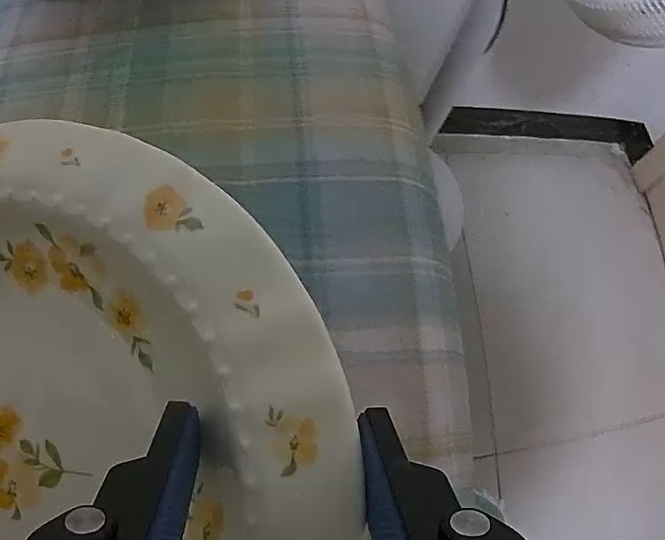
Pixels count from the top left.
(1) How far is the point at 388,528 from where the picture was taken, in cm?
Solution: 8.6
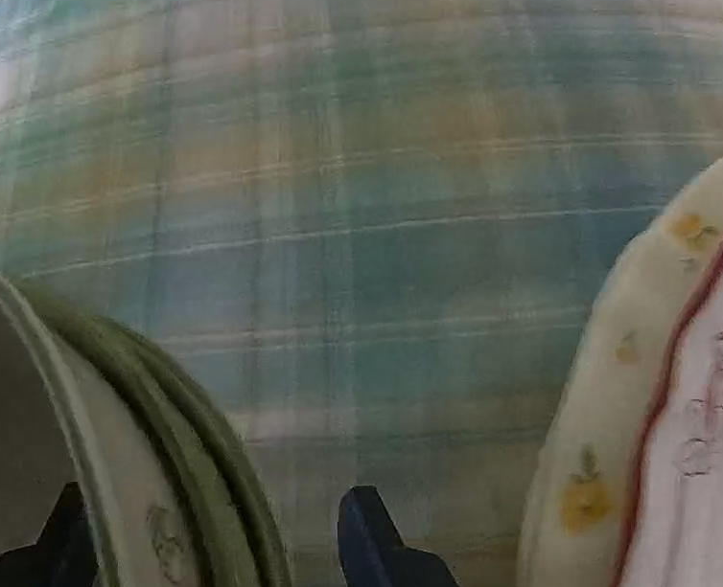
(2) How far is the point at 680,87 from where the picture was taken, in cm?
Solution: 17.8
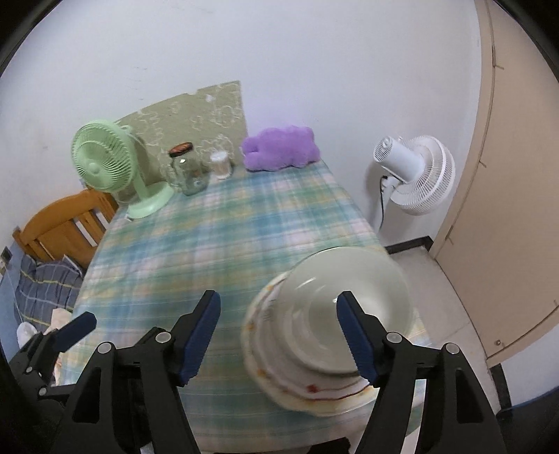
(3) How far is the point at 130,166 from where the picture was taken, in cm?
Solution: 40.8
